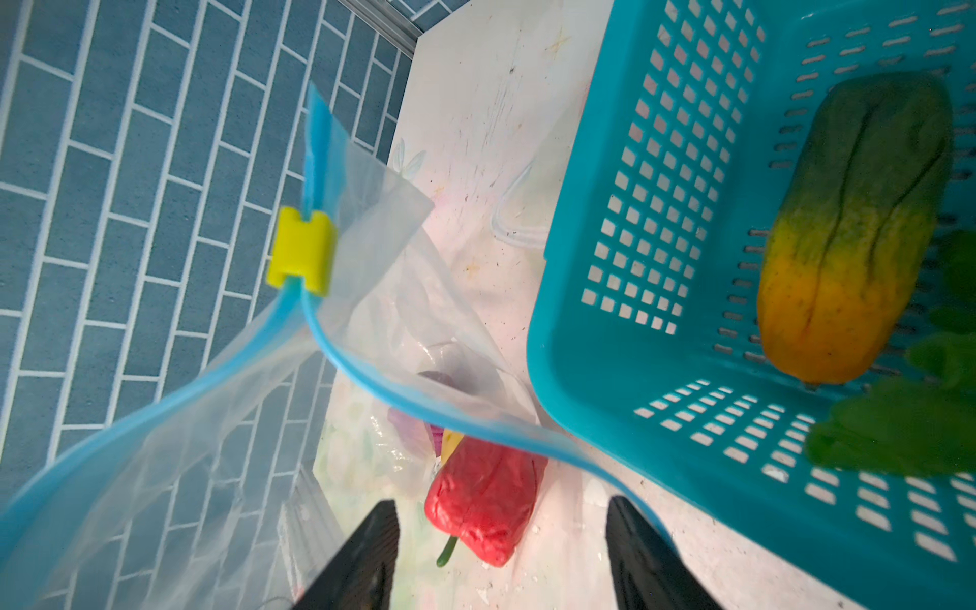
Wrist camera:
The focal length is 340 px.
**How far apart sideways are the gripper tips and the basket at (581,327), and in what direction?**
0.042 m right, roughly.

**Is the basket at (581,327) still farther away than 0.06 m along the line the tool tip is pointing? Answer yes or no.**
yes

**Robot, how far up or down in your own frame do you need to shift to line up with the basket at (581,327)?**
0.011 m up.

